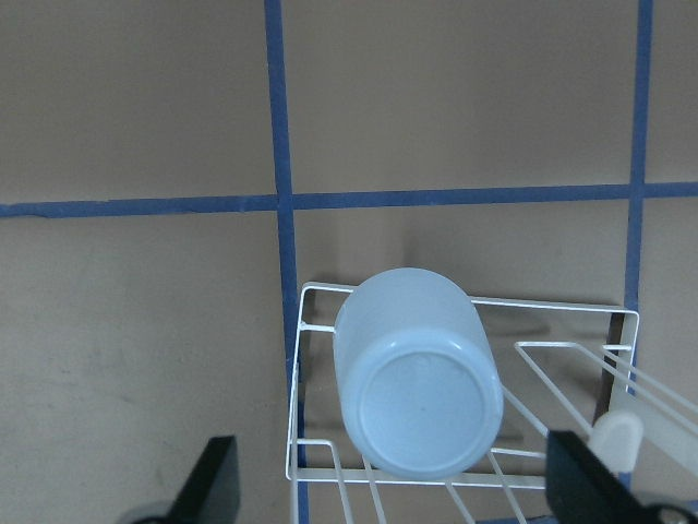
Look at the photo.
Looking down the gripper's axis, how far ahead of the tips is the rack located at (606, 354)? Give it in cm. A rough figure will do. Still 18 centimeters.
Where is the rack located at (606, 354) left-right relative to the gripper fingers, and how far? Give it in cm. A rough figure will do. 16 centimeters right, roughly.
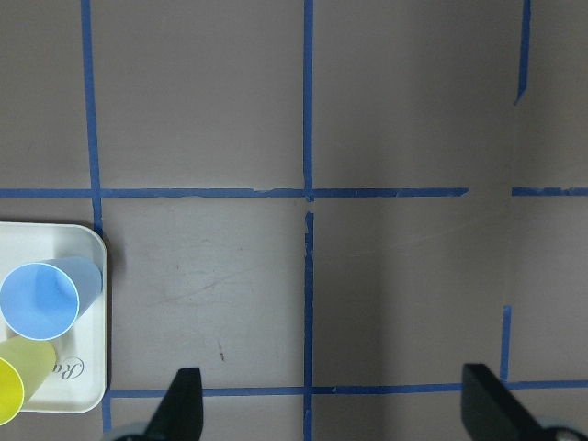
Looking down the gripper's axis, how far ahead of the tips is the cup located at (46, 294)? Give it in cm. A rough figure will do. Still 30 centimeters.
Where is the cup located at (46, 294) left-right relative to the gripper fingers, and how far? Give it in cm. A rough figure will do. 29 centimeters left, roughly.
